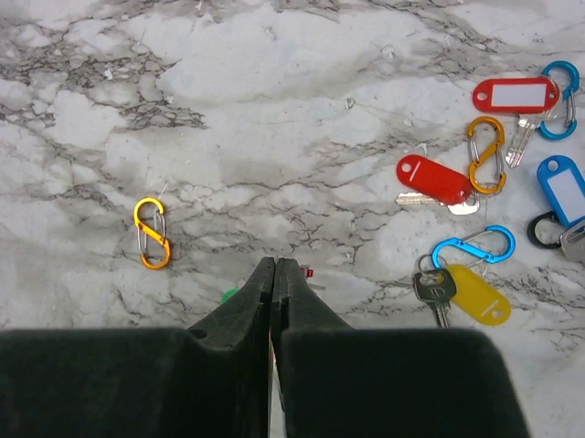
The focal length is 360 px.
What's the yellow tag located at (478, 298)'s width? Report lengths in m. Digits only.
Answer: 0.02
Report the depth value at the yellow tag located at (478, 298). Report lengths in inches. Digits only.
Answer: 9
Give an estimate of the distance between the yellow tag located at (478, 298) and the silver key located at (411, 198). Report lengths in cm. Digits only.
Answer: 7
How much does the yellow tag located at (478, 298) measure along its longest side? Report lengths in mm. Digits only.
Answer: 40
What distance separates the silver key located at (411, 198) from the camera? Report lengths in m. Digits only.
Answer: 0.24
